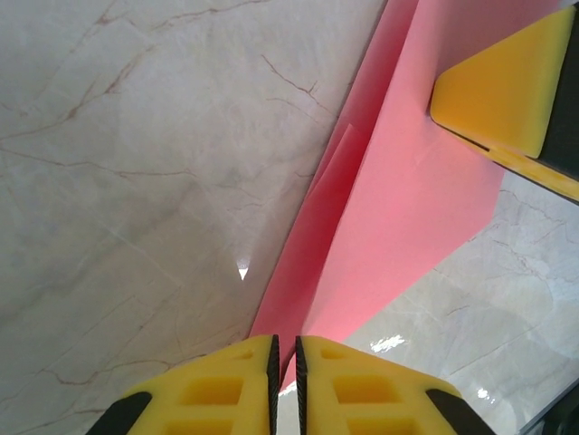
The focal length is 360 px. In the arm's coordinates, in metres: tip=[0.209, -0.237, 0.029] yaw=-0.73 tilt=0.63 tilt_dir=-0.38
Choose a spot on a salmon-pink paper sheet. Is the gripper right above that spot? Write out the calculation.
Salmon-pink paper sheet: pixel (399, 194)
Going straight down, the gripper lands at: (260, 329)
Error right in the picture ~ 0.055 m
Error up in the picture ~ 0.034 m
Picture right, in the arm's axes = (cos(yaw), sin(yaw)) = (cos(-0.73), sin(-0.73)) = (0.745, -0.667)
Picture up, in the arm's axes = (-sin(yaw), cos(yaw)) = (0.667, 0.745)
Move = error right * picture right + error up * picture up = 0.055 * (0.745, -0.667) + 0.034 * (0.667, 0.745) = (0.064, -0.011) m
Target = tip + move = (0.209, -0.237) + (0.064, -0.011) = (0.273, -0.248) m
Length of the move = sqrt(0.064**2 + (-0.011)**2) = 0.065 m
Lined up (within 0.02 m)? 0.065 >= 0.02, so no
